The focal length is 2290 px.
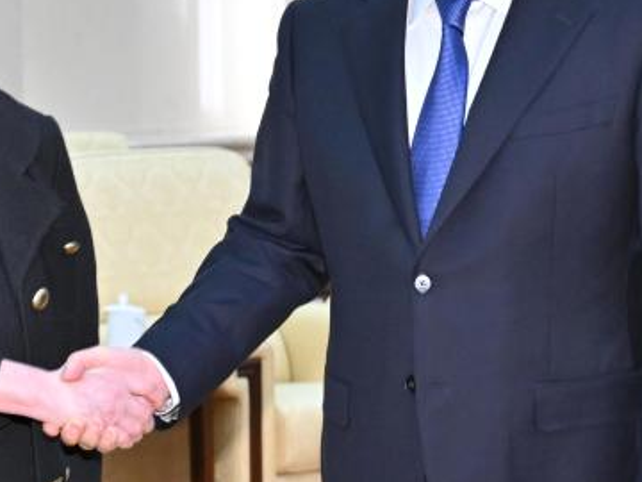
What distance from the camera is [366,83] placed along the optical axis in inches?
105

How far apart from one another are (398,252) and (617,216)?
243mm

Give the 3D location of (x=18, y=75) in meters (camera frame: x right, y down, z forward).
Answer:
(-1.18, -0.64, 8.85)

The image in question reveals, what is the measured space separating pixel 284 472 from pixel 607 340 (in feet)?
11.5

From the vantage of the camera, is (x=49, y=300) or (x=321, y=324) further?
(x=321, y=324)

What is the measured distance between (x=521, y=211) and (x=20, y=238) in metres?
0.62

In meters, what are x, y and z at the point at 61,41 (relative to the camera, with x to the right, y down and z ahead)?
(-1.06, -0.81, 9.31)

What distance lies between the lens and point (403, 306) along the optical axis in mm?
2559

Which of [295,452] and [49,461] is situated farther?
[295,452]

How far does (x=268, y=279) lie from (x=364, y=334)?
32 centimetres

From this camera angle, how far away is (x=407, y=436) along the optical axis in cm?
258

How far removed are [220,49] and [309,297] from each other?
276 inches

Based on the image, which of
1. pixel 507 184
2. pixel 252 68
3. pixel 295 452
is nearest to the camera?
pixel 507 184

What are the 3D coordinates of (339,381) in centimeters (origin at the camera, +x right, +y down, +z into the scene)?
(2, 16, 266)

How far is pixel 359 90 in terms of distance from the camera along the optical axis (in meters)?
2.67

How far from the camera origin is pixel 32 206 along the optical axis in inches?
109

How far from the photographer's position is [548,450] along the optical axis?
254cm

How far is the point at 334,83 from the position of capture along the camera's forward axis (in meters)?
2.71

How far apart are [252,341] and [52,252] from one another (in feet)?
1.06

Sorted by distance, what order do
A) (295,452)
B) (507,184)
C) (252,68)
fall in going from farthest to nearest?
(252,68) > (295,452) > (507,184)

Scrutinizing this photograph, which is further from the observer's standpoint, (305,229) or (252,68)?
(252,68)

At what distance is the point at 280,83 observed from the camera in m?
2.83

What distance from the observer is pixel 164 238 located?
6.65 m
